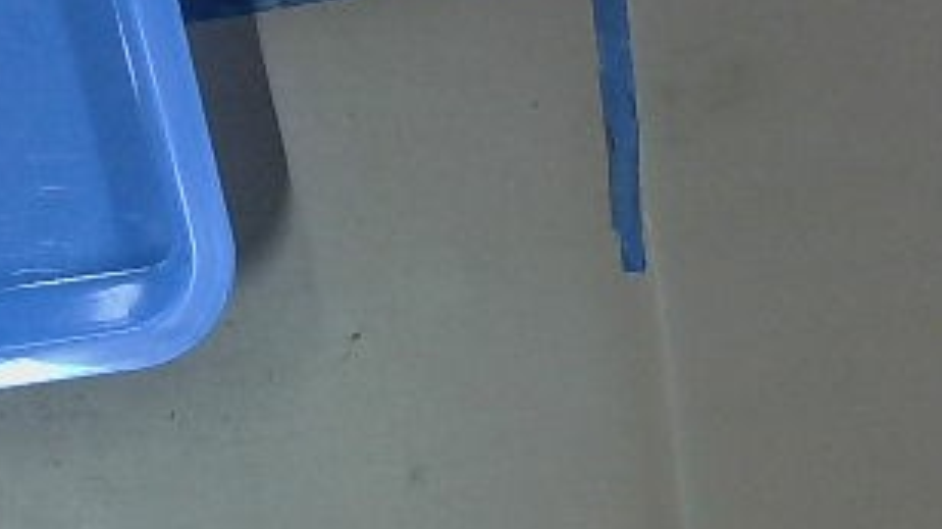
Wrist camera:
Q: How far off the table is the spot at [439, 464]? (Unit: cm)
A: 0.0 centimetres
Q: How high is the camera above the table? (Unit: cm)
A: 42.9 centimetres
